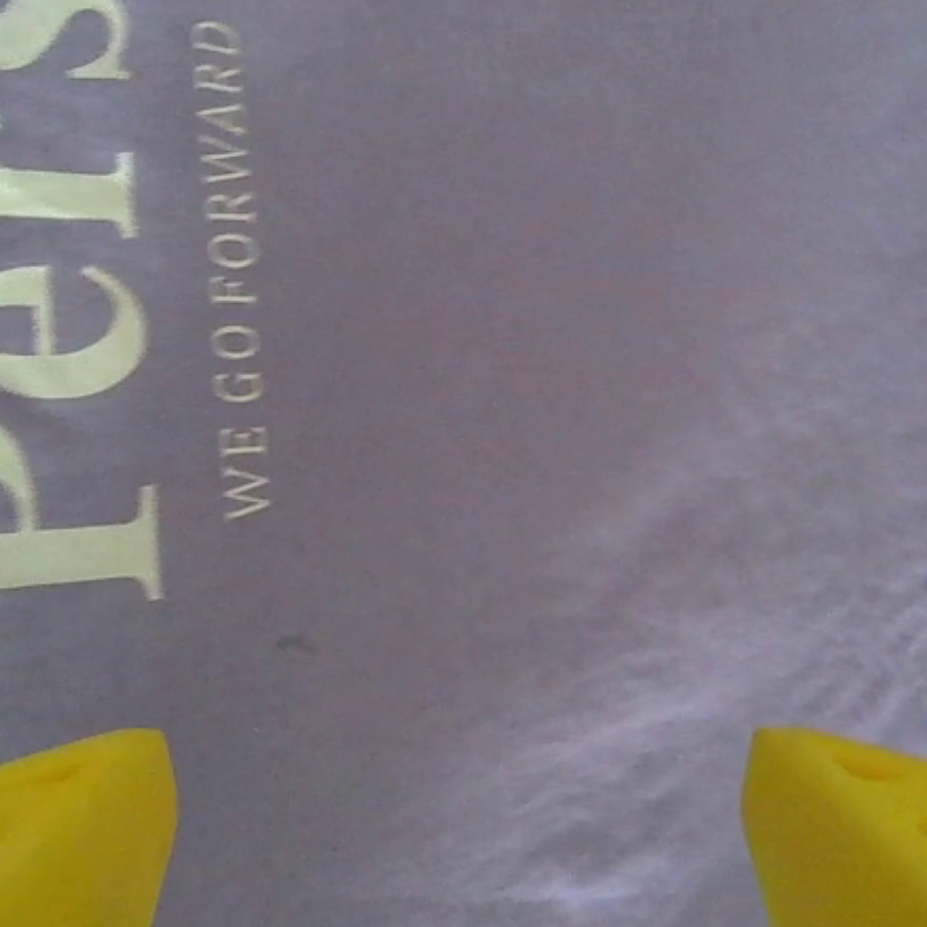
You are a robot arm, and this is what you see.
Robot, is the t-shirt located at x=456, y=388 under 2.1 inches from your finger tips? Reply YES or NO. NO.
